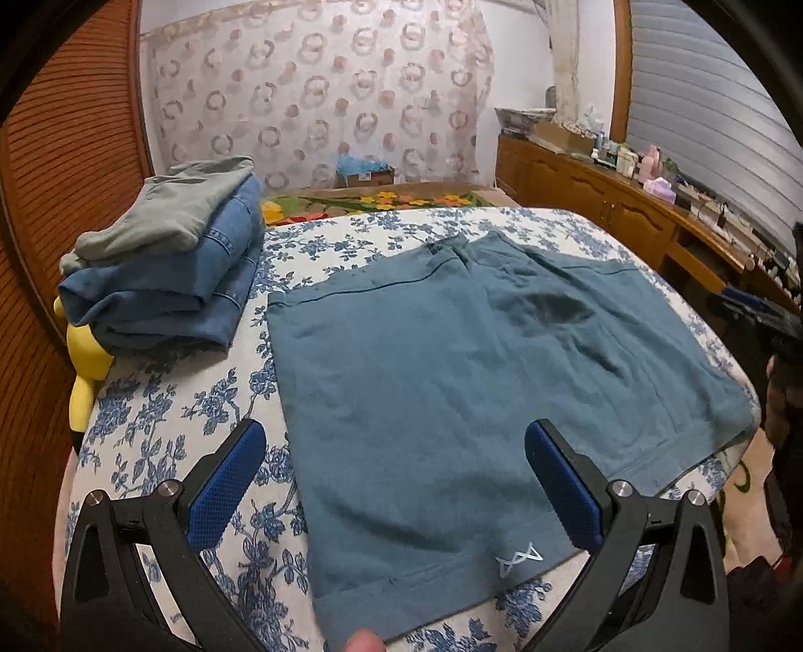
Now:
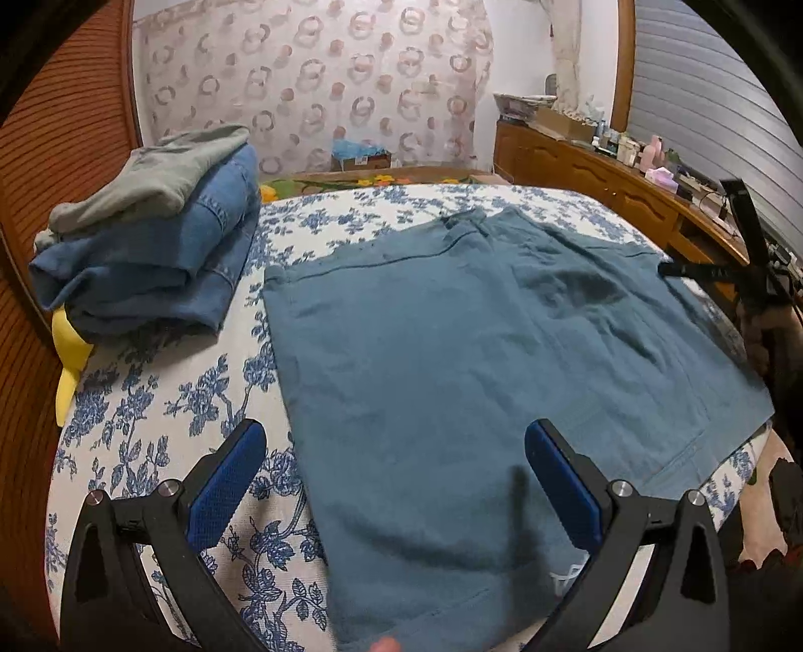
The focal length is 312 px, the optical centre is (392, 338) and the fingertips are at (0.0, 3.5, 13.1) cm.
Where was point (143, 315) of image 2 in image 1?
[162, 333]
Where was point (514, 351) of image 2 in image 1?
[478, 367]
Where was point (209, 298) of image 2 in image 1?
[220, 319]
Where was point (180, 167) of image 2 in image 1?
[193, 207]
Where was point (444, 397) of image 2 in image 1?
[415, 405]
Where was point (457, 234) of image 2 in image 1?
[439, 261]
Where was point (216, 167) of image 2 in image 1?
[223, 203]
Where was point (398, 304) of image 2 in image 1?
[382, 326]
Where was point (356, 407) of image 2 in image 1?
[343, 412]
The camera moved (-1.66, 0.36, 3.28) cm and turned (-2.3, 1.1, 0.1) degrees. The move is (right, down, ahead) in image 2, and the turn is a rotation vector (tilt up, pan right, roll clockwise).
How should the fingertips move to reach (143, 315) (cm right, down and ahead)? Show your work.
In image 1: (162, 333)
Lens distortion: too large to triangulate
Depth by eye ≈ 15.0 cm
Right of the camera ≈ -15.8 cm
Down from the camera ≈ -1.5 cm
From the fingertips = (right, down, depth) − fingertips = (-15.8, -1.5, 15.0) − (0.0, 3.5, 13.1) = (-15.8, -5.0, 1.9) cm
Between the fingers? no
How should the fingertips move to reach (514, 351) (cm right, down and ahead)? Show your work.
In image 1: (478, 367)
Lens distortion: too large to triangulate
Depth by eye ≈ 17.2 cm
Right of the camera ≈ 7.1 cm
Down from the camera ≈ 0.8 cm
From the fingertips = (right, down, depth) − fingertips = (7.1, 0.8, 17.2) − (0.0, 3.5, 13.1) = (7.1, -2.7, 4.1) cm
Between the fingers? no
